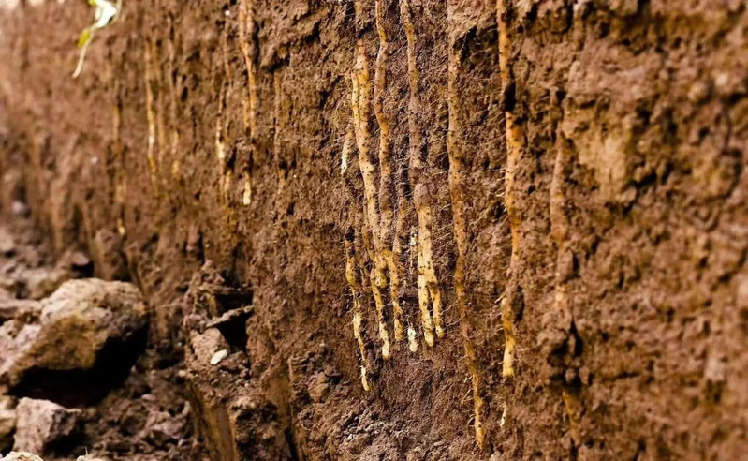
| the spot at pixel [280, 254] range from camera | 2.43 m |
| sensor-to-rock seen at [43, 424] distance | 2.59 m |
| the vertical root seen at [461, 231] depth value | 1.94 m |
